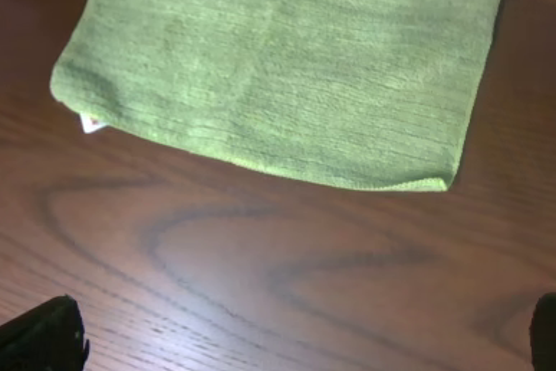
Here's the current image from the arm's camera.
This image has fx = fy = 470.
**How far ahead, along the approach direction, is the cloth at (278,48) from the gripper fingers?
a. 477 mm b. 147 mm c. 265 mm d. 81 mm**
c

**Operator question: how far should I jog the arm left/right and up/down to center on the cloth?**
18 mm to the left; 6 mm up

